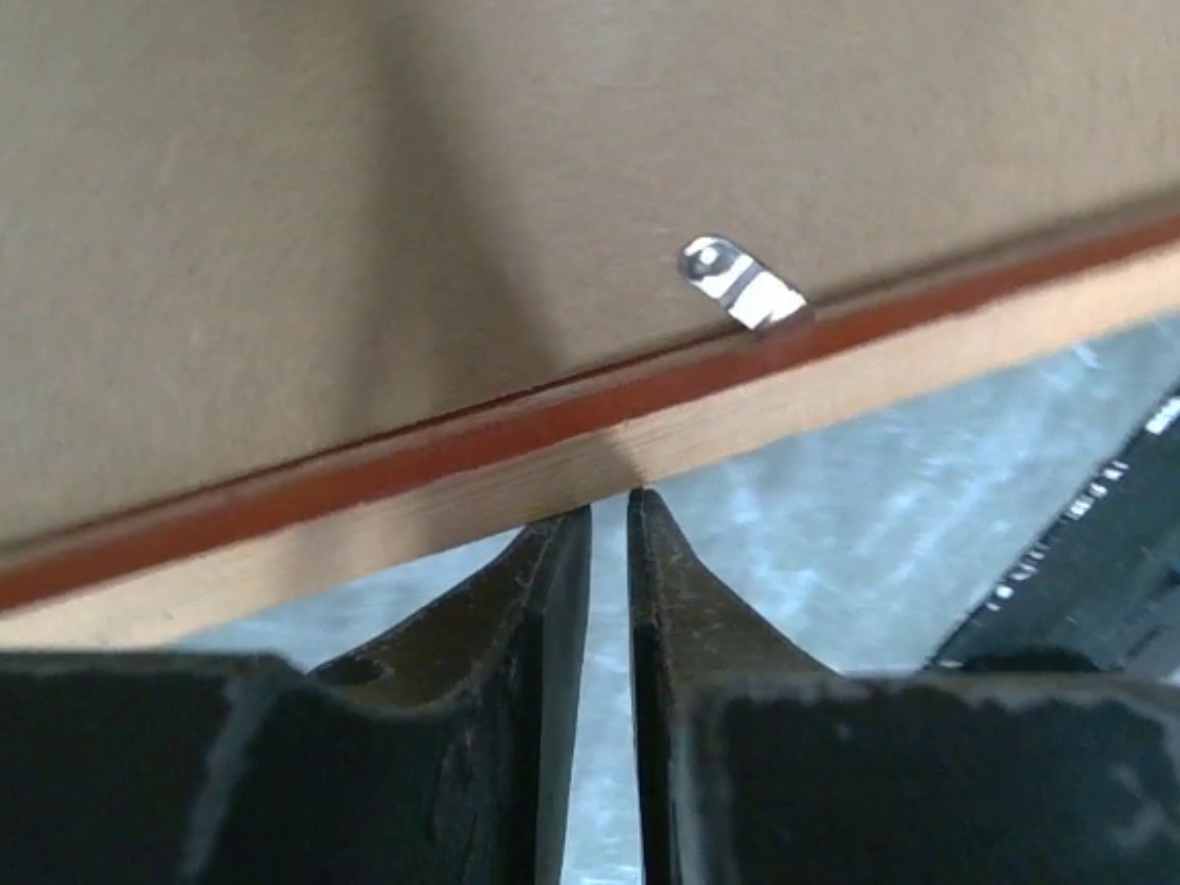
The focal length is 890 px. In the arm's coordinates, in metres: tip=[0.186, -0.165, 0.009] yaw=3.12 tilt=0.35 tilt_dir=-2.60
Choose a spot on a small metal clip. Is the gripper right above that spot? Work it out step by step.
Small metal clip: pixel (725, 275)
Where the gripper would land: (602, 492)
Error right in the picture: about 0.018 m
Error up in the picture: about 0.041 m
Picture right, in the arm's axes = (cos(yaw), sin(yaw)) = (cos(3.12), sin(3.12)) = (-1.000, 0.022)
Picture up, in the arm's axes = (-sin(yaw), cos(yaw)) = (-0.022, -1.000)
Move = error right * picture right + error up * picture up = 0.018 * (-1.000, 0.022) + 0.041 * (-0.022, -1.000) = (-0.019, -0.041) m
Target = tip + move = (0.186, -0.165) + (-0.019, -0.041) = (0.167, -0.206) m
Length of the move = sqrt((-0.019)^2 + (-0.041)^2) = 0.045 m
Lined up (within 0.02 m)? 0.045 >= 0.02, so no
